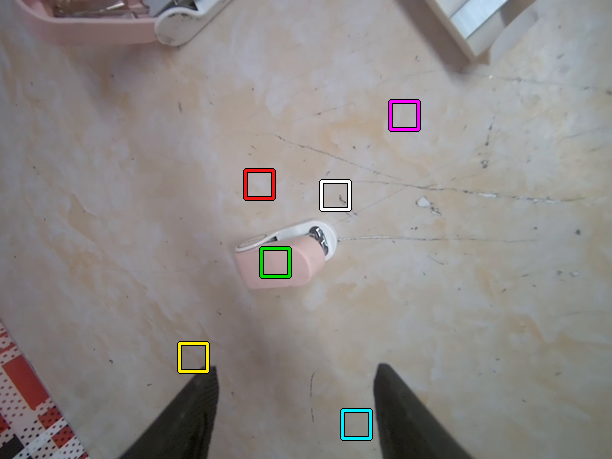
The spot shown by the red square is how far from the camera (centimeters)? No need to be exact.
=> About 18 cm.
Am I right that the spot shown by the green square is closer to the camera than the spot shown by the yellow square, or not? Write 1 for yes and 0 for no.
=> 1
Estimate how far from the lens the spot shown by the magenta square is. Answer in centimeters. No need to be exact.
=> About 15 cm.
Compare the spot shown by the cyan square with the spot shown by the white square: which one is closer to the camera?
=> The spot shown by the white square.
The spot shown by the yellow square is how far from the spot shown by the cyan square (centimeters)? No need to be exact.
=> About 15 cm.
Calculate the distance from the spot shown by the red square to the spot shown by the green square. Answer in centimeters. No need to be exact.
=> About 6 cm.
